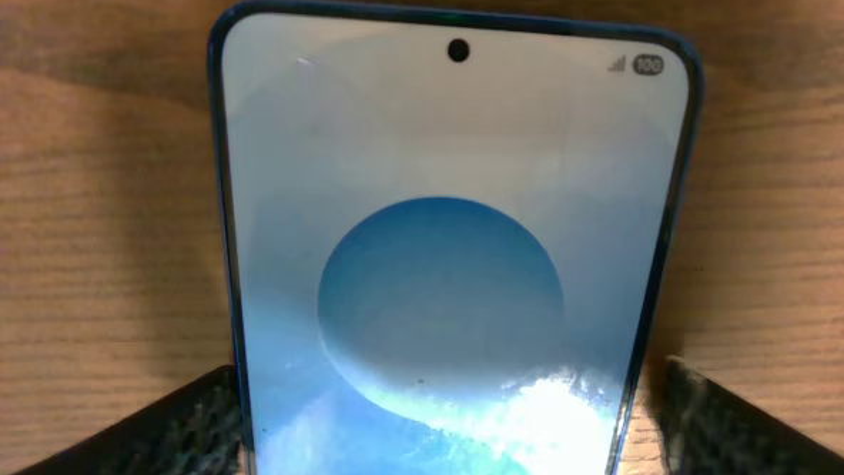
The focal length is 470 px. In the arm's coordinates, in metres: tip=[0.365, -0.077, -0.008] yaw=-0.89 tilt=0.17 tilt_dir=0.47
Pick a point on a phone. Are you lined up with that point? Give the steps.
Phone: at (454, 144)
Spot straight below the gripper: (455, 395)
Offset right in the image: about -0.002 m
Offset up in the image: about 0.052 m
Image right, in the arm's axes = (cos(yaw), sin(yaw)) = (cos(-0.89), sin(-0.89)) = (0.629, -0.777)
Image up, in the arm's axes = (-sin(yaw), cos(yaw)) = (0.777, 0.629)
Move = offset right * image right + offset up * image up = -0.002 * (0.629, -0.777) + 0.052 * (0.777, 0.629) = (0.039, 0.034) m
Target = tip + move = (0.365, -0.077) + (0.039, 0.034) = (0.404, -0.043) m
Distance to move = sqrt(0.039^2 + 0.034^2) = 0.052 m
Lined up (within 0.02 m)? 0.052 >= 0.02, so no
